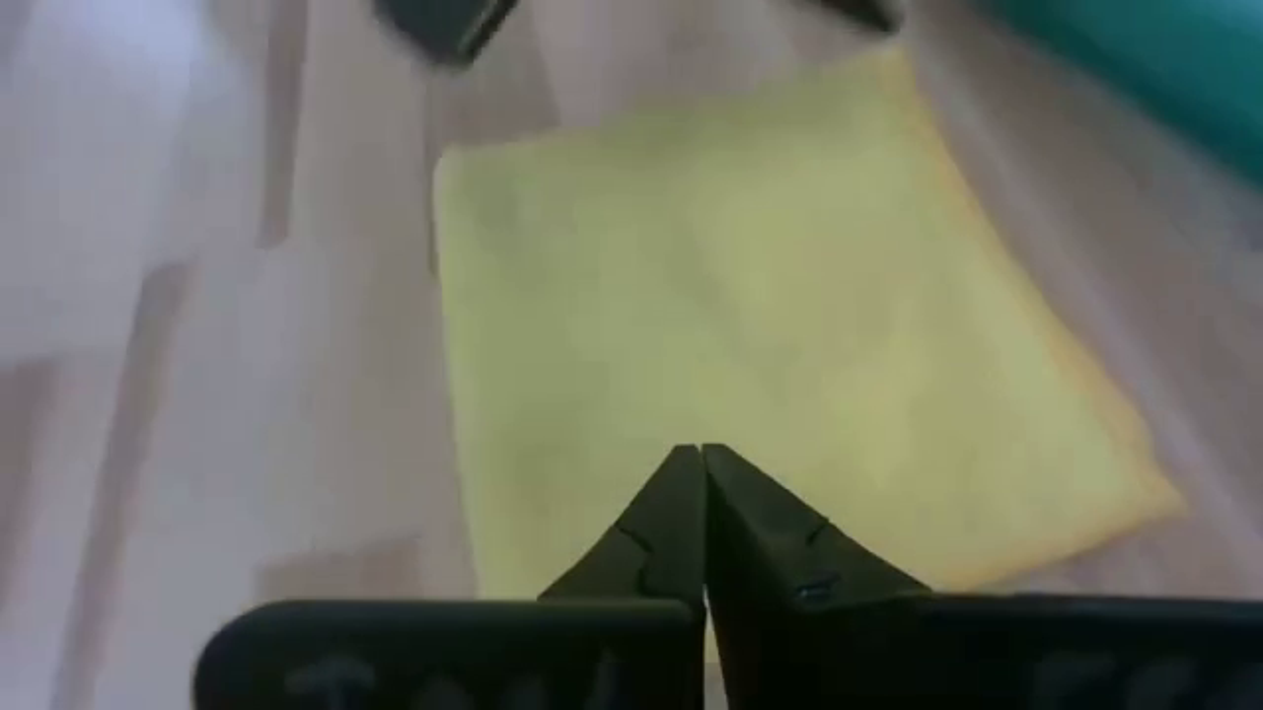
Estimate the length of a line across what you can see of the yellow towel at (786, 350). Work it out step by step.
Actual span ~ 15.6 cm
Opposite edges: (457, 429), (1035, 292)
Apparent span = sqrt((1035 - 457)**2 + (429 - 292)**2) = 594 px
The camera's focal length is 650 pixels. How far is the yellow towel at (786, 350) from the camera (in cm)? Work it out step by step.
Depth = focal length * actual span / apparent span = 650 * 15.6 / 594 = 17.1 cm
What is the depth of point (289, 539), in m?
0.150
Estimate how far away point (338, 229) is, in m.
0.196
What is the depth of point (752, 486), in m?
0.087
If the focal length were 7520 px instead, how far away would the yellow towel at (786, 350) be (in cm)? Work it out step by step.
Depth = focal length * actual span / apparent span = 7520 * 15.6 / 594 = 197.5 cm
